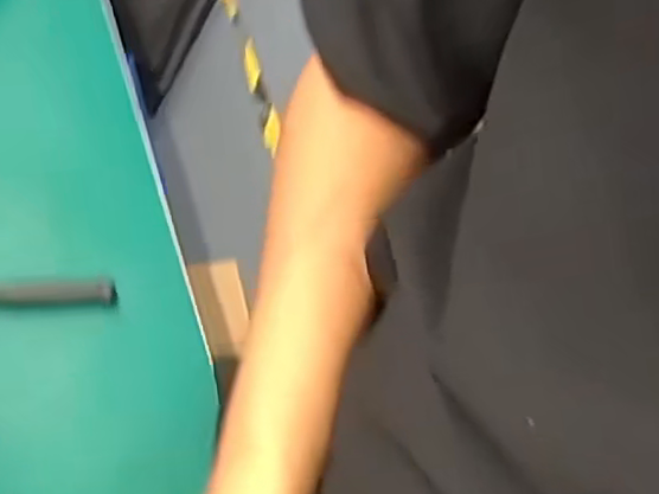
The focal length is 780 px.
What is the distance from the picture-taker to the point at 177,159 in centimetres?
149.3

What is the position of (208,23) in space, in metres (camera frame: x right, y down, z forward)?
(-0.269, -0.467, 1.705)

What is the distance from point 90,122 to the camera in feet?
2.719

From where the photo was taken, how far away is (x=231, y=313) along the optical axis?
1278 mm

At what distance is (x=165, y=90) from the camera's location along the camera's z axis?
156.3 cm

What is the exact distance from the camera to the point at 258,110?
1.634m

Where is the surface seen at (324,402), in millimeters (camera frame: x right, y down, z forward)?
(-4, 71, 357)

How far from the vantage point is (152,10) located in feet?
5.265

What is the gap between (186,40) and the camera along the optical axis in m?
1.650

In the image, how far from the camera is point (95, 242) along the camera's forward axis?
2.636 ft

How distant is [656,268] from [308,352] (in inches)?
7.10

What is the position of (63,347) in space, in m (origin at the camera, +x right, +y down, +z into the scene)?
(-0.234, 0.087, 0.650)

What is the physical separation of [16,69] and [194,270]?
19.37 inches

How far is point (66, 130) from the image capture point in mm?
819

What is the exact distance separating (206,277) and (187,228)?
225 millimetres
